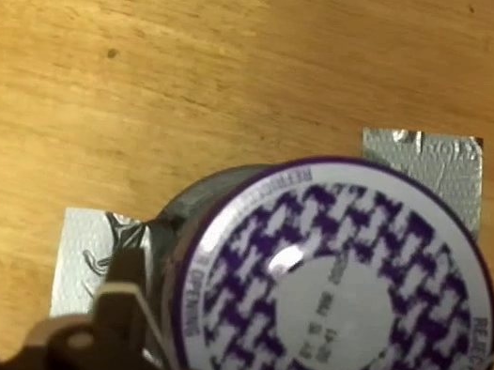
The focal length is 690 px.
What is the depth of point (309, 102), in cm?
27.9
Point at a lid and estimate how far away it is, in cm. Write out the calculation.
Pixel: (333, 310)
Opposite edges: (172, 301), (490, 281)
Span in the image = sqrt((490 - 172)^2 + (301 - 281)^2) = 319 px
True span: about 6.6 cm
Depth = focal length * true span / span in the image = 690 * 6.6 / 319 = 14.3 cm
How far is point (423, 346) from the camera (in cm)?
14.1
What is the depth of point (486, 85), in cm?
27.9
